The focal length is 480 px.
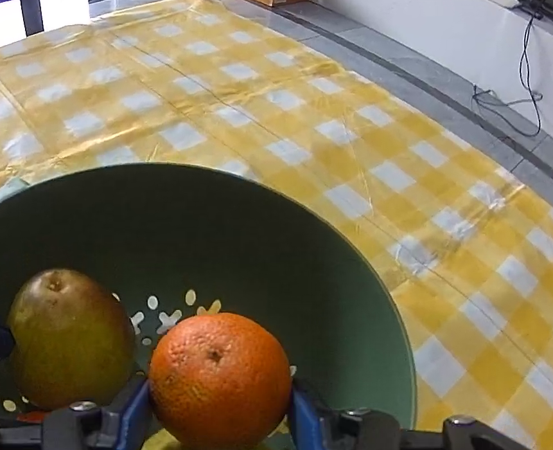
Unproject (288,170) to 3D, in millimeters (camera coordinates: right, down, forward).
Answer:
(9, -40, 355)

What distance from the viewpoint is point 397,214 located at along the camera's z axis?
34.1cm

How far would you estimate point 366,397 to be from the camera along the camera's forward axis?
0.178 meters

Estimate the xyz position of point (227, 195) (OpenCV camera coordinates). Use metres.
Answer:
(-0.022, -0.013, 0.220)

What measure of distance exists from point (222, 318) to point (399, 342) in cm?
6.9

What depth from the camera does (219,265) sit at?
239 millimetres

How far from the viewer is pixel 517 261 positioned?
1.072 ft

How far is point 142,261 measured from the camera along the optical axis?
237mm

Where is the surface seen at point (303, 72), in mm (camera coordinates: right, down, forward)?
(30, -156, 475)

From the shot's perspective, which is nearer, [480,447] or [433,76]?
[480,447]

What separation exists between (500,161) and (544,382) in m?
1.076

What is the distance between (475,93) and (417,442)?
5.183 ft

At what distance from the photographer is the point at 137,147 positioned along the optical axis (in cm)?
35.3

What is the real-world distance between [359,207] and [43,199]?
0.704ft

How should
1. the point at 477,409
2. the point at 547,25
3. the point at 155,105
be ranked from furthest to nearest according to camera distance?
the point at 547,25 > the point at 155,105 > the point at 477,409

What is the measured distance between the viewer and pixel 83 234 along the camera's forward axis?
0.709 feet

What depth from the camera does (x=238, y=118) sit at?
39.7 cm

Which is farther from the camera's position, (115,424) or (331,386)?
(331,386)

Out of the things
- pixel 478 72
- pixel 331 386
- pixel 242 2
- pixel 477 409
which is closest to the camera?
pixel 331 386

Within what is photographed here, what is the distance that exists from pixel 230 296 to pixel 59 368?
0.327 ft

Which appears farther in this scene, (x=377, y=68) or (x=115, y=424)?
(x=377, y=68)

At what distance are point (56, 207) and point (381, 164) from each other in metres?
0.257

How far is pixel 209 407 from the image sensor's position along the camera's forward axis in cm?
12.1
